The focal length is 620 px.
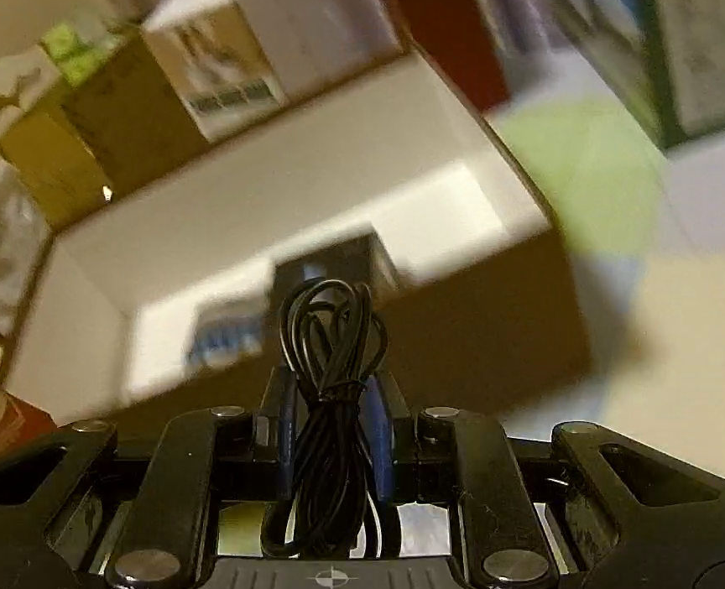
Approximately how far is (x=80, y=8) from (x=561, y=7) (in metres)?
1.79

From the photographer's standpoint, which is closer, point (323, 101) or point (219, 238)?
point (323, 101)

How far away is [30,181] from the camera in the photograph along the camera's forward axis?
4.110 ft

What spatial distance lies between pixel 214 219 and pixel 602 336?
0.32 meters

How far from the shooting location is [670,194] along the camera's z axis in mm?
392

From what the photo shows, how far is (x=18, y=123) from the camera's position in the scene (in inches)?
46.19

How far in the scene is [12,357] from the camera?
382mm

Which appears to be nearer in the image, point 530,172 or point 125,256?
point 530,172

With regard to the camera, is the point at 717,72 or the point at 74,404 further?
the point at 74,404

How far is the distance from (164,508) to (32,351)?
40.0cm

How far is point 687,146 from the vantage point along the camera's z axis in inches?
16.16

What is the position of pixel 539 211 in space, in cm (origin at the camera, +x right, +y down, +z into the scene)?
(7.8, -3.6, 26.9)

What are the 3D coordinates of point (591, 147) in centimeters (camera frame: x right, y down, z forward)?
(18.1, -11.2, 46.0)

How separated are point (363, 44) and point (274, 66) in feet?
3.62

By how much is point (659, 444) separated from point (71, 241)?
46.6 centimetres

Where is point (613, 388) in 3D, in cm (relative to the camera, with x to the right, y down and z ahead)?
(13.6, 5.3, 31.9)

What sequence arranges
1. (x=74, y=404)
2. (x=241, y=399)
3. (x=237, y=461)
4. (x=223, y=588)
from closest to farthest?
1. (x=223, y=588)
2. (x=237, y=461)
3. (x=241, y=399)
4. (x=74, y=404)

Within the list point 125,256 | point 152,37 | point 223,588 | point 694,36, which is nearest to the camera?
point 223,588

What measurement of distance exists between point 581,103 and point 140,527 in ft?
1.73

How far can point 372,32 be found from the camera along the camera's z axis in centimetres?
154.7

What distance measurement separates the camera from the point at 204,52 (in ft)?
1.92

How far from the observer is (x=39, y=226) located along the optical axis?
1.18 meters

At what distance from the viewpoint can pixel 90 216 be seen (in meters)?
0.49
